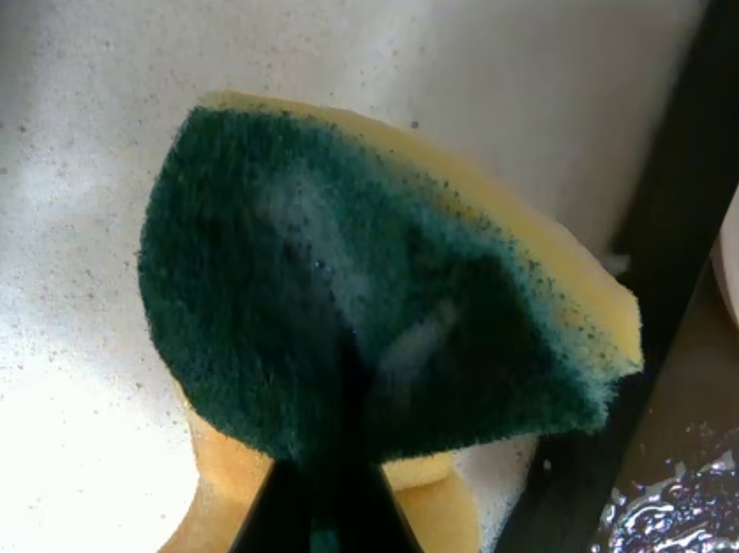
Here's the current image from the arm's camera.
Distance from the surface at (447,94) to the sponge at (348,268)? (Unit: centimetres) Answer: About 8.6 cm
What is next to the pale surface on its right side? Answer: A dark, straight strip runs alongside the pale surface on its right.
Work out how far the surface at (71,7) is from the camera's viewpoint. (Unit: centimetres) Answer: About 13.9 cm
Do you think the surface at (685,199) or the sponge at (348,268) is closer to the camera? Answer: The sponge at (348,268)
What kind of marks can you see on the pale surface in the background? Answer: It is scattered with small dark specks.
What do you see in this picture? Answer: A bent green-and-yellow scrubbing sponge is held in dark gripper fingers above a pale, speckled surface, with a dark strip and a wet-looking area to the right.
